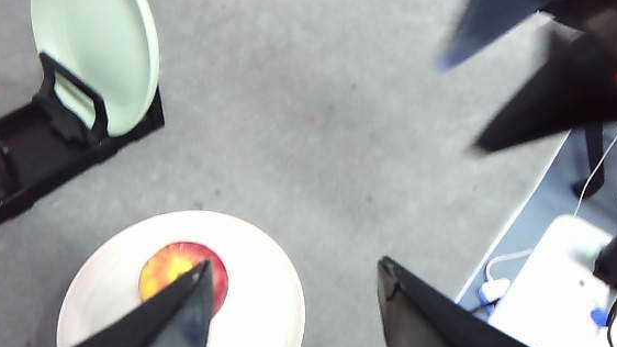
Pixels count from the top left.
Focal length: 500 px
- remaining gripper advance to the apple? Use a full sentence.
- Counting only the direction the gripper points, the apple is ahead of the jaw tips by 27.0 centimetres.
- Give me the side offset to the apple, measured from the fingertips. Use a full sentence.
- The TCP must translate sideways to align with the apple, by 10.5 centimetres to the left.
